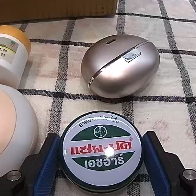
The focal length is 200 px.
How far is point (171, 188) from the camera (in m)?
0.069
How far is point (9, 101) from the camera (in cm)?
10.9
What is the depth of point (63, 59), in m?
0.169
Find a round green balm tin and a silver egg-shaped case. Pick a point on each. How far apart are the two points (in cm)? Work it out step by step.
Round green balm tin: pixel (101, 156), depth ≈ 10.0 cm
Silver egg-shaped case: pixel (120, 65), depth ≈ 12.9 cm
Gap in the image plane ≈ 5.2 cm
Depth gap = 12.9 - 10.0 = 2.9 cm
Distance = sqrt(gap in the image plane^2 + depth gap^2) = sqrt(5.2^2 + 2.9^2) = 6.0 cm
